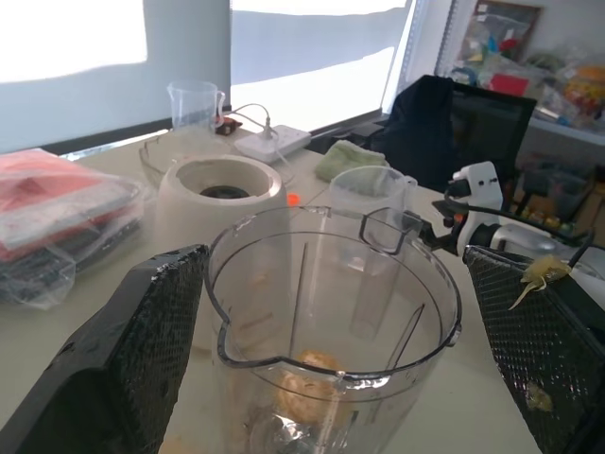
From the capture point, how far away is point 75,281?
15.86 inches

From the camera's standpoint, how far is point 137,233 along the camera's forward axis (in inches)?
18.09

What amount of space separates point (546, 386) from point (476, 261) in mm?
35

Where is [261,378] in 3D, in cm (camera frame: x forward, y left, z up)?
(14.7, 1.5, -6.0)

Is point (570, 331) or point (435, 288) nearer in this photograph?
point (570, 331)

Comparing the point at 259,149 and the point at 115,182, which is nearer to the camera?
the point at 115,182

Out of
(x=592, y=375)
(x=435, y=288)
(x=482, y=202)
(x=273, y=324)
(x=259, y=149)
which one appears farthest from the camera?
(x=259, y=149)

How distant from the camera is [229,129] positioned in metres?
0.81

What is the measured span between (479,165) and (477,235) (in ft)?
0.25

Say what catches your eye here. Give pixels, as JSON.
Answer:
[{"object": "dark chair", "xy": [444, 113]}]

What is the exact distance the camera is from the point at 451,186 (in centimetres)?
41.2

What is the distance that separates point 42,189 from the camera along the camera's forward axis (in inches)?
16.77

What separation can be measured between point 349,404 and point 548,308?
0.10m

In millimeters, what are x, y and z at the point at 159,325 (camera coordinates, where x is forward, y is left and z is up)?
(69, 26, -18)

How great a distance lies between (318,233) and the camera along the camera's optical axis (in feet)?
0.83

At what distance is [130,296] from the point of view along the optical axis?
0.07m

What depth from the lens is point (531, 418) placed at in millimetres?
72

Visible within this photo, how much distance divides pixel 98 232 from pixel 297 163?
448mm
